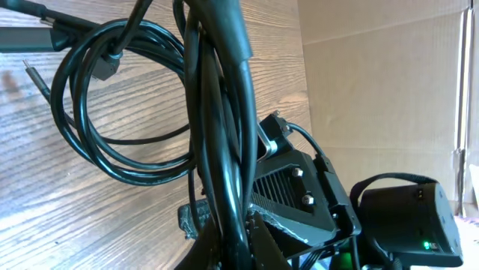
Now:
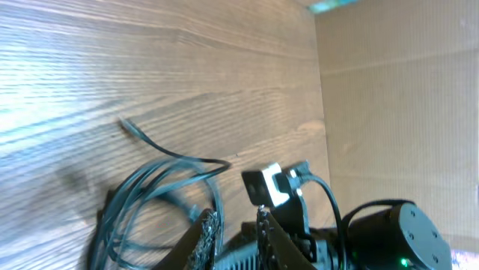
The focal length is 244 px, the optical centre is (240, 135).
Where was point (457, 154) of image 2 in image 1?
[436, 121]
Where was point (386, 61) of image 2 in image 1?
[369, 28]
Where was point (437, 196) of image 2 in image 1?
[416, 163]
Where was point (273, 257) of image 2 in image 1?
on the gripper
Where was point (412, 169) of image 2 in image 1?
[393, 137]
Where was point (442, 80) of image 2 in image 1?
[424, 47]
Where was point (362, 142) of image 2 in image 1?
[345, 114]
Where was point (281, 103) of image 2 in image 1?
[262, 75]
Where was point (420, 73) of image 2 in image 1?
[402, 40]
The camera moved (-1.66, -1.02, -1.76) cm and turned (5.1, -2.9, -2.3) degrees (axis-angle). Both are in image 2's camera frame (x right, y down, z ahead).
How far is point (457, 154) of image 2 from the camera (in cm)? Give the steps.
In image 1: (436, 121)
Lens distortion: small
With the camera's turn undone = (436, 121) rotated by (-5.1, 2.9, 2.3) degrees = (457, 151)
Shift in y = 151 − 154 = -3 px, too small to triangulate
Depth by eye ≈ 71.2 cm
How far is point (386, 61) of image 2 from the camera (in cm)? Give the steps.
In image 1: (369, 28)
Lens distortion: small
With the camera's turn undone = (369, 28) rotated by (-5.1, 2.9, 2.3) degrees = (384, 56)
Shift in y = 56 − 61 = -5 px, too small to triangulate
Depth by eye ≈ 76.9 cm
